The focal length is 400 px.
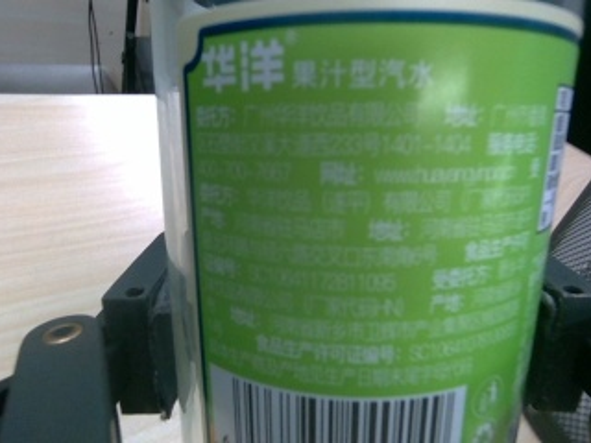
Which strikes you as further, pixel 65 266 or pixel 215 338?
pixel 65 266

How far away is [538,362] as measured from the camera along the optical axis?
75 mm

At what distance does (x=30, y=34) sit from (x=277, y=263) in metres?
1.467

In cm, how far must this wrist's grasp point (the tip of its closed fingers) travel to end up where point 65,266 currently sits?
16.6

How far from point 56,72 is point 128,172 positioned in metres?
1.425

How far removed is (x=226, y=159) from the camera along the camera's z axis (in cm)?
5.1

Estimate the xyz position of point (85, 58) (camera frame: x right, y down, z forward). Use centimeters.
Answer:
(-67.4, -52.6, 127.2)

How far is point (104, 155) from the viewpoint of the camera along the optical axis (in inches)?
11.64

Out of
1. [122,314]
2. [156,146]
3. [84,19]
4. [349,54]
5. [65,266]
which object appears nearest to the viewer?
[349,54]

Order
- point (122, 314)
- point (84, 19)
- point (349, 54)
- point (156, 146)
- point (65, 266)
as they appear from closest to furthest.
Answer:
point (349, 54), point (122, 314), point (65, 266), point (156, 146), point (84, 19)

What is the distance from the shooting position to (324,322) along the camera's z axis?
5.1cm

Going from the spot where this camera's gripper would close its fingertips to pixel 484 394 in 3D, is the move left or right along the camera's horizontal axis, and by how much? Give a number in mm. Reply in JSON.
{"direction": "right", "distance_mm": 18}

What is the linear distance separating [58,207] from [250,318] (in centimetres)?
23.5

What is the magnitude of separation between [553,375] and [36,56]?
1507 millimetres

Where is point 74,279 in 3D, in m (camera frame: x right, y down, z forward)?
(-0.115, 0.030, 0.206)

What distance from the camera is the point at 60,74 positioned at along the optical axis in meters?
1.412

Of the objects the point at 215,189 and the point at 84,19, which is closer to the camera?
the point at 215,189

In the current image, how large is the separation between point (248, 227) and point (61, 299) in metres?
0.184

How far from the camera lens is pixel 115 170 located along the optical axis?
28.5 cm

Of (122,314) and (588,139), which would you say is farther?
(588,139)

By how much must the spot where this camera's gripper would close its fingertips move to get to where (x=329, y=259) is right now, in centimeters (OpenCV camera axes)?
(-0.6, -0.2, -6.3)

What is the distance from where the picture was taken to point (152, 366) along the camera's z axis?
7.3 centimetres

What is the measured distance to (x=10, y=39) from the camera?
3.769ft

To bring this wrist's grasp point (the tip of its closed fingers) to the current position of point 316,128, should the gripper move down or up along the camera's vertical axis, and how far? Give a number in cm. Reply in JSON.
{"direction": "up", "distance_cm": 1.7}

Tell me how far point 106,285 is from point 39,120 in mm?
179

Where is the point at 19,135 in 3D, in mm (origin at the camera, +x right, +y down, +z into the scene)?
(-199, -62, 285)

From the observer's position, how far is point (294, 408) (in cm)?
5.5
